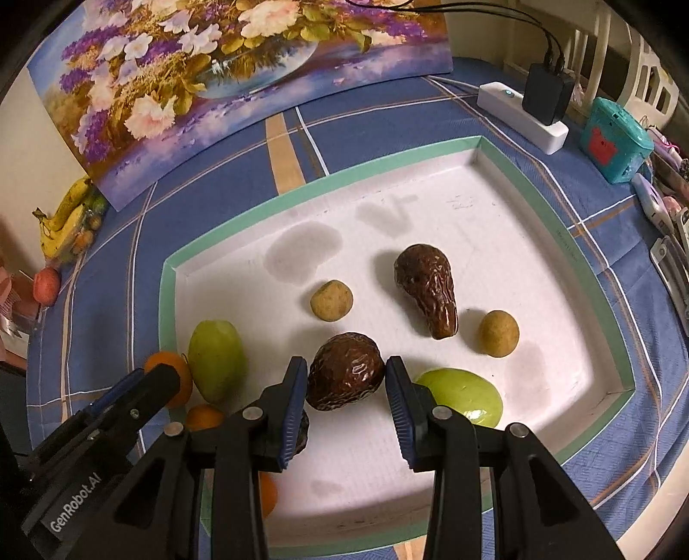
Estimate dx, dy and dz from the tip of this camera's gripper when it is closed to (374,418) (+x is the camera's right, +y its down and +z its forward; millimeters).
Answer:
(17, 34, 10)

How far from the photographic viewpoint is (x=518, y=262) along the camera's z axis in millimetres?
154

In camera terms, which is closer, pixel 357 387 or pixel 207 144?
pixel 357 387

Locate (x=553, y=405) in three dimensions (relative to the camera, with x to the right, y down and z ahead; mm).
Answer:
(133, 69, 116)

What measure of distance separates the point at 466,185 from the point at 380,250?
9.5 centimetres

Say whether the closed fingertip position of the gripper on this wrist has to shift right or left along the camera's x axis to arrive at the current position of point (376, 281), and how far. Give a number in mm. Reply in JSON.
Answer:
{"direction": "right", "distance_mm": 20}

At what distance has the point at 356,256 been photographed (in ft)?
0.59

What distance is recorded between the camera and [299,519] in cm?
12.1

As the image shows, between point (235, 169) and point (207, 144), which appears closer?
point (235, 169)

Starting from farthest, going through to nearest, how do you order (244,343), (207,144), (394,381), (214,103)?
(207,144) > (214,103) > (244,343) > (394,381)

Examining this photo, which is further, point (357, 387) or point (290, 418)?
point (357, 387)

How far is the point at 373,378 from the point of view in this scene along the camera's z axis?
4.38 inches

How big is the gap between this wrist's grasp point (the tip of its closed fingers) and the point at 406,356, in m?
0.04

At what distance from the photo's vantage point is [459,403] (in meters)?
0.10

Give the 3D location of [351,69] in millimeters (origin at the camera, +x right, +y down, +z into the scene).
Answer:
(10, -299, 253)

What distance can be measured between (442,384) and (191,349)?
14.3cm

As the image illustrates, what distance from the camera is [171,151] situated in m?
0.27

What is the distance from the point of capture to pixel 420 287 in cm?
13.7

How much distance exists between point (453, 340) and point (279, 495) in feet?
0.48

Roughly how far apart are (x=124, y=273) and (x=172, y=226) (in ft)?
0.29

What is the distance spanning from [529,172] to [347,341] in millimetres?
221

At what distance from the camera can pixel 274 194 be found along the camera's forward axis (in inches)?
8.31

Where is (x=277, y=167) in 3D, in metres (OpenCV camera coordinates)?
(-0.062, -0.122, 0.226)

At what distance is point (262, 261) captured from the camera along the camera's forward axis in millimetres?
193

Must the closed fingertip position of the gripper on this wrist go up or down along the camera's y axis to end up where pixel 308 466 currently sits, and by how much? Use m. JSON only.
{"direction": "down", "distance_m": 0.066}

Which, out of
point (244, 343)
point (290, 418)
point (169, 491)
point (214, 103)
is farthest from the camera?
point (214, 103)

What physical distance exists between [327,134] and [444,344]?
0.23 m
